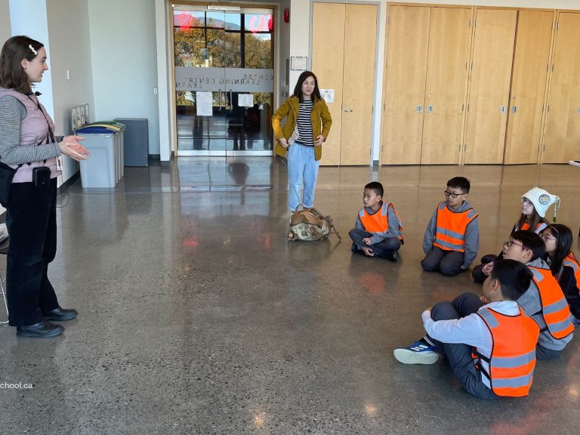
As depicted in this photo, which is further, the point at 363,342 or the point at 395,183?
the point at 395,183

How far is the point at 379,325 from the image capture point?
12.3ft

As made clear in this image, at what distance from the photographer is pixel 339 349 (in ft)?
11.3

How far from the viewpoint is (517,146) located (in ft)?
35.8

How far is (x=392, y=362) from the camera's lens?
3.26 m

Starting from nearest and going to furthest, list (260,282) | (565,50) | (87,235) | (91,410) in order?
(91,410), (260,282), (87,235), (565,50)

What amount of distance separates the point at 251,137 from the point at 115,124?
130 inches

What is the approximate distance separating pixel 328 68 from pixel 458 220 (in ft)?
19.6

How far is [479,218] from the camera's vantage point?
6.68 m

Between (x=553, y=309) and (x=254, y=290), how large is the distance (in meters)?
2.11

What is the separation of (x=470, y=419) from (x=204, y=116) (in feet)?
31.1

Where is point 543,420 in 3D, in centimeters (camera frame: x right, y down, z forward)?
(122, 98, 272)

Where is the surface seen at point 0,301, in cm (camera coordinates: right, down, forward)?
(-203, 59, 409)

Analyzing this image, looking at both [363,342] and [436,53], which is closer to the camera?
[363,342]

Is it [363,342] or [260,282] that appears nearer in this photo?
[363,342]

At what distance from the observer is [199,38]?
430 inches

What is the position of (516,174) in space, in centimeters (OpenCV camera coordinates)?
(399, -76, 992)

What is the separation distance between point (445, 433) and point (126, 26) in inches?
372

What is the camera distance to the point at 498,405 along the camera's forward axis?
2.84 m

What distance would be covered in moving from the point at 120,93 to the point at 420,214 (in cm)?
625

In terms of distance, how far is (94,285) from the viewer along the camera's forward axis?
14.5 ft

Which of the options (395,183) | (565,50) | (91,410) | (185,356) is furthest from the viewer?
(565,50)

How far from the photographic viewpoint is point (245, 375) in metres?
3.12
